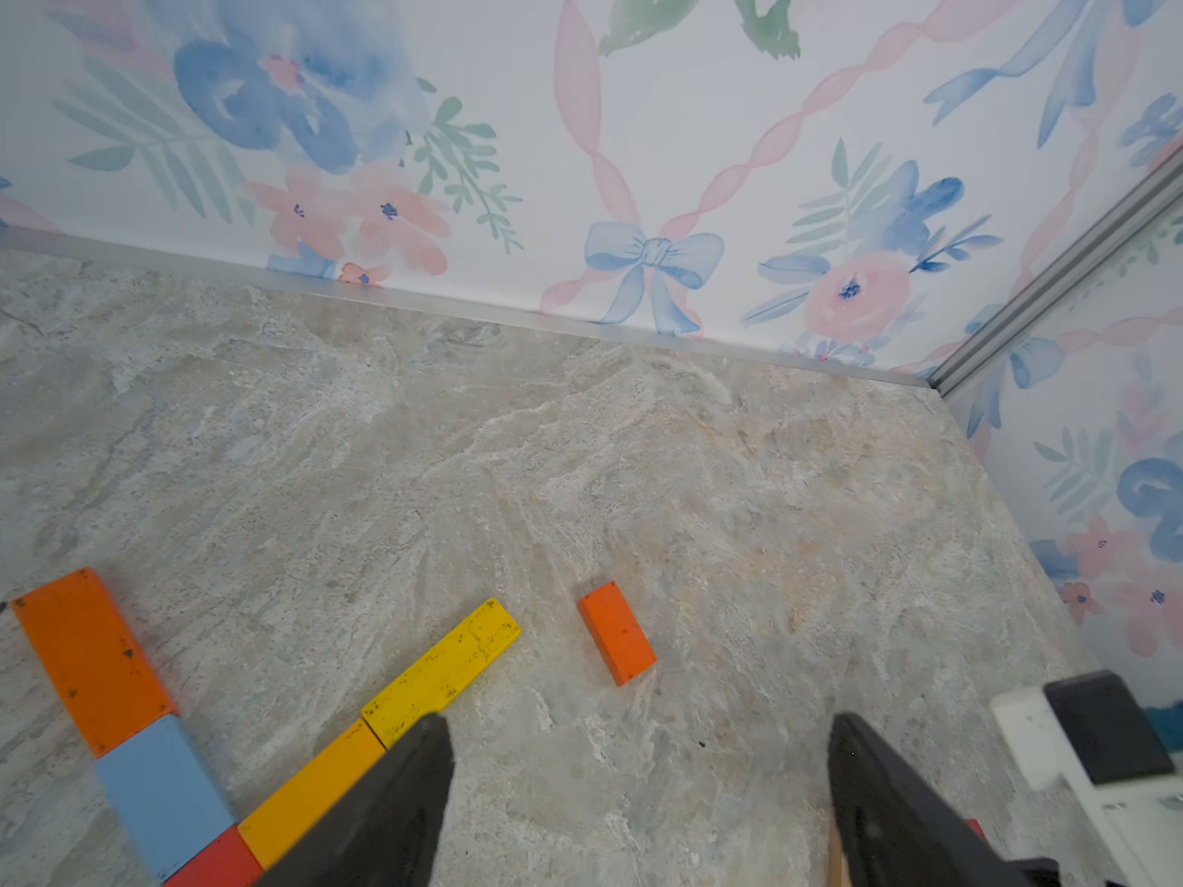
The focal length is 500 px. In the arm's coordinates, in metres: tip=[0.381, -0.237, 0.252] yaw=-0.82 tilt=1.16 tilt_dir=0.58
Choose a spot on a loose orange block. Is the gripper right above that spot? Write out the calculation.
Loose orange block: at (617, 630)
Where the gripper would land: (487, 816)
Offset right in the image ≈ 0.067 m
Offset up in the image ≈ 0.099 m
Image right, in the arm's axes = (cos(yaw), sin(yaw)) = (cos(-0.82), sin(-0.82)) = (0.682, -0.731)
Image up, in the arm's axes = (-sin(yaw), cos(yaw)) = (0.731, 0.682)
Move = offset right · image right + offset up · image up = 0.067 · (0.682, -0.731) + 0.099 · (0.731, 0.682) = (0.118, 0.019) m
New position = tip + move = (0.381, -0.237) + (0.118, 0.019) = (0.499, -0.218) m
Distance to move = √(0.118² + 0.019²) = 0.120 m
Lined up (within 0.02 m)? 0.120 ≥ 0.02, so no
